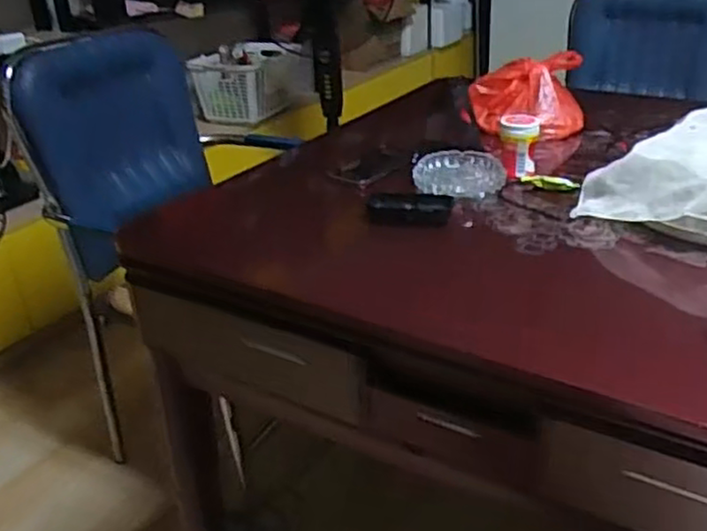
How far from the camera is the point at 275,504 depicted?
1.131m

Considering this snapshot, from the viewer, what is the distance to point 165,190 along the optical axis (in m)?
1.532

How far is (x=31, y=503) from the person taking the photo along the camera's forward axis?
4.844 feet

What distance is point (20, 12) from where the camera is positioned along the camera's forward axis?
195.1 cm

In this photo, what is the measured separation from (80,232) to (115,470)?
0.590m

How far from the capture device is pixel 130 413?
60.29 inches

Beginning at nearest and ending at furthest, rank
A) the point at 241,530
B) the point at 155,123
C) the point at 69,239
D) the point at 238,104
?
the point at 241,530 → the point at 69,239 → the point at 155,123 → the point at 238,104

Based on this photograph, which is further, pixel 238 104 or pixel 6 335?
pixel 238 104

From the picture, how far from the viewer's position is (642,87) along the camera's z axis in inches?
69.70

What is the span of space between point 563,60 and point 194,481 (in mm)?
945

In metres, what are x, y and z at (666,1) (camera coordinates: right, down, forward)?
(0.748, -0.631, 1.657)

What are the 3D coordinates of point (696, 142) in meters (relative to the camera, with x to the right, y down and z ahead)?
(0.416, -0.149, 0.841)

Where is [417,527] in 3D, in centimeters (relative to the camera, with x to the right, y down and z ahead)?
(11.6, 47.2, 125.7)

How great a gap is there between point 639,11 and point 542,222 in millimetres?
1103

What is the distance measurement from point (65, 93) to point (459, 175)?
0.773 metres

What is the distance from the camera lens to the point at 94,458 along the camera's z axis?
155.7 cm

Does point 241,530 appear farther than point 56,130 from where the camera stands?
No

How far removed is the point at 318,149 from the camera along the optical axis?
246.2cm

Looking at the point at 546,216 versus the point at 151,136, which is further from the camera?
the point at 151,136

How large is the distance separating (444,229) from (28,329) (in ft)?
5.030

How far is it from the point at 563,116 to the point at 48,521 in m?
1.285

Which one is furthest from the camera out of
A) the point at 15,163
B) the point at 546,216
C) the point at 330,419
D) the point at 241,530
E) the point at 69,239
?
the point at 15,163

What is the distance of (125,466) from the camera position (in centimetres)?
155.5
